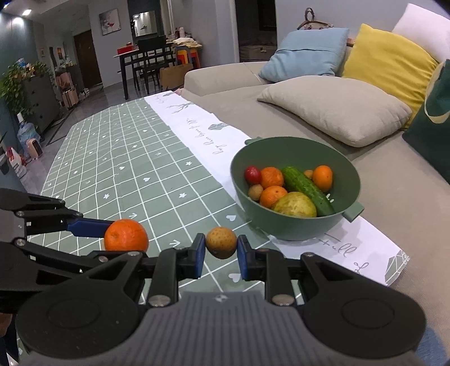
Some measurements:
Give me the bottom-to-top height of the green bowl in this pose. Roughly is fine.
around 8 centimetres
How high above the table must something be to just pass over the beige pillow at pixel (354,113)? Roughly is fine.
around 12 centimetres
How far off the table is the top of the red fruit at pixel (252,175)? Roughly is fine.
around 5 centimetres
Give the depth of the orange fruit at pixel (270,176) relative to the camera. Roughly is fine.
around 34 centimetres
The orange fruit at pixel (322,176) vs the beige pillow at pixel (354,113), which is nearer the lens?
the orange fruit
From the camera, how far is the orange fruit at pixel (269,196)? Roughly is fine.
around 31 centimetres
